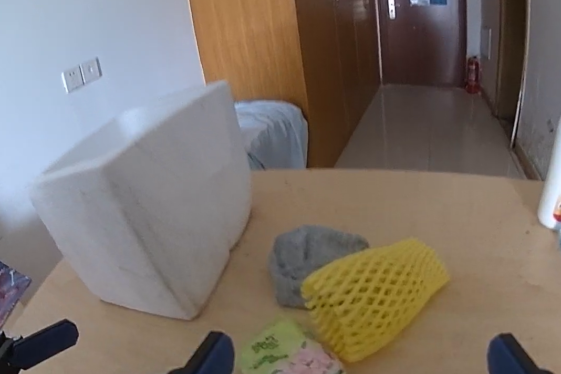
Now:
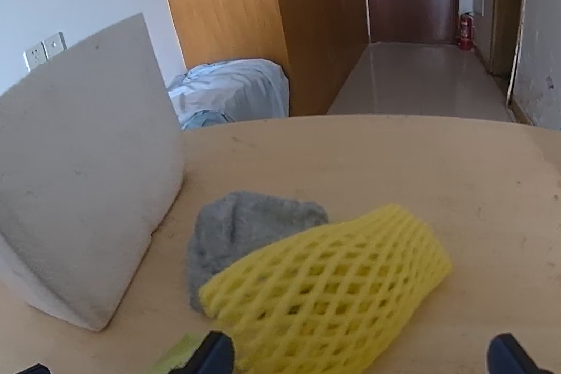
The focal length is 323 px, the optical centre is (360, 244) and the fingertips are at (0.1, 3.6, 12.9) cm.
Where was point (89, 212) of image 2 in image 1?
[194, 229]
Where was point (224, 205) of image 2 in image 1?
[299, 234]
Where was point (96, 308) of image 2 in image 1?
[193, 302]
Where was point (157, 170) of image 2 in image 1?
[235, 204]
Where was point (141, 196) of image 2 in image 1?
[225, 222]
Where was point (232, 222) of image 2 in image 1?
[306, 246]
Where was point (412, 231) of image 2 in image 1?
[425, 252]
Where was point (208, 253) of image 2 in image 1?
[287, 265]
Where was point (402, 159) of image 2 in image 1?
[417, 205]
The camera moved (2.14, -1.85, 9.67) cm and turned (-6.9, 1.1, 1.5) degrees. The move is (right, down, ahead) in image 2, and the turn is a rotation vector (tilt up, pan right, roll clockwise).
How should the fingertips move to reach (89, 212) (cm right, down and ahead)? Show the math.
Same point in image 1: (194, 229)
Lens distortion: too large to triangulate
Estimated depth ~ 14.6 cm
Right of the camera ~ -16.8 cm
Down from the camera ~ -2.0 cm
From the fingertips = (right, down, depth) - fingertips = (-16.8, -2.0, 14.6) - (0.1, 3.6, 12.9) = (-16.9, -5.6, 1.7) cm
Between the fingers? no
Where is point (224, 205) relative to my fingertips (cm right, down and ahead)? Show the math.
Same point in image 1: (299, 234)
Lens distortion: too large to triangulate
Estimated depth ~ 17.9 cm
Right of the camera ~ -8.1 cm
Down from the camera ~ -2.3 cm
From the fingertips = (right, down, depth) - fingertips = (-8.1, -2.3, 17.9) - (0.1, 3.6, 12.9) = (-8.2, -5.9, 5.0) cm
Between the fingers? no
